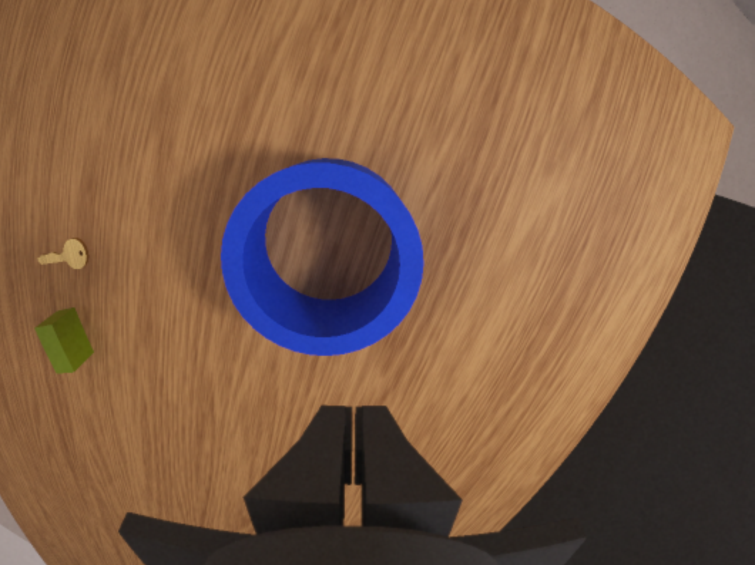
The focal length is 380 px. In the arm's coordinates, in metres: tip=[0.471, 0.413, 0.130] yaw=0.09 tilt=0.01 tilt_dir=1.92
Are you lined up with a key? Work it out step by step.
Key: pixel (70, 254)
Spot straight below the gripper: (356, 265)
Offset right in the picture ≈ -0.210 m
Offset up in the picture ≈ 0.013 m
Picture right, in the arm's axes = (cos(yaw), sin(yaw)) = (cos(0.09), sin(0.09)) = (0.996, 0.090)
Picture up, in the arm's axes = (-sin(yaw), cos(yaw)) = (-0.090, 0.996)
Move = offset right · picture right + offset up · picture up = -0.210 · (0.996, 0.090) + 0.013 · (-0.090, 0.996) = (-0.210, -0.006) m
Target = tip + move = (0.471, 0.413) + (-0.210, -0.006) = (0.261, 0.407) m
Distance to move = √((-0.210)² + (-0.006)²) = 0.210 m
Lined up (within 0.02 m)? 0.210 ≥ 0.02, so no
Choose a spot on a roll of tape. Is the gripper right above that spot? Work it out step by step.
Roll of tape: pixel (304, 312)
Spot straight below the gripper: (356, 265)
Offset right in the picture ≈ -0.030 m
Offset up in the picture ≈ -0.020 m
Picture right, in the arm's axes = (cos(yaw), sin(yaw)) = (cos(0.09), sin(0.09)) = (0.996, 0.090)
Picture up, in the arm's axes = (-sin(yaw), cos(yaw)) = (-0.090, 0.996)
Move = offset right · picture right + offset up · picture up = -0.030 · (0.996, 0.090) + (-0.020) · (-0.090, 0.996) = (-0.028, -0.023) m
Target = tip + move = (0.471, 0.413) + (-0.028, -0.023) = (0.443, 0.390) m
Distance to move = √((-0.028)² + (-0.023)²) = 0.036 m
Lined up (within 0.02 m)? 0.036 ≥ 0.02, so no
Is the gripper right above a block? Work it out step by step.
Block: pixel (64, 340)
Spot straight below the gripper: (356, 265)
Offset right in the picture ≈ -0.220 m
Offset up in the picture ≈ -0.048 m
Picture right, in the arm's axes = (cos(yaw), sin(yaw)) = (cos(0.09), sin(0.09)) = (0.996, 0.090)
Picture up, in the arm's axes = (-sin(yaw), cos(yaw)) = (-0.090, 0.996)
Move = offset right · picture right + offset up · picture up = -0.220 · (0.996, 0.090) + (-0.048) · (-0.090, 0.996) = (-0.215, -0.068) m
Target = tip + move = (0.471, 0.413) + (-0.215, -0.068) = (0.256, 0.345) m
Distance to move = √((-0.215)² + (-0.068)²) = 0.225 m
Lined up (within 0.02 m)? 0.225 ≥ 0.02, so no
